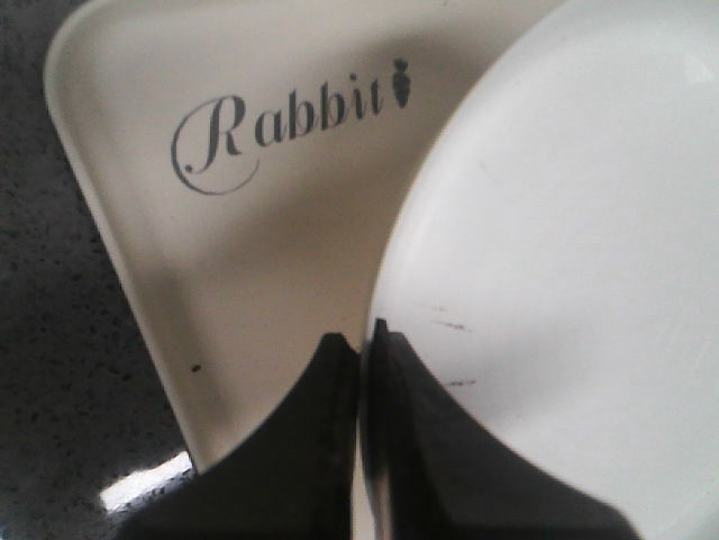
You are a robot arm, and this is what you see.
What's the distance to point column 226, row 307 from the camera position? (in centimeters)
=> 18.4
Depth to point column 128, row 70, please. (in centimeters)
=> 18.2
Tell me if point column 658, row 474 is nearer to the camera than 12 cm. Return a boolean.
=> false
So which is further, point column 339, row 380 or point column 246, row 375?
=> point column 246, row 375
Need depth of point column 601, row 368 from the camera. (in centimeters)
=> 15.9
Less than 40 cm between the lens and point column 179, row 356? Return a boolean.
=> true
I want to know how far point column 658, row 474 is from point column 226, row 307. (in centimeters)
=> 15.0
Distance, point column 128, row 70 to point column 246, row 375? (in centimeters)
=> 10.7
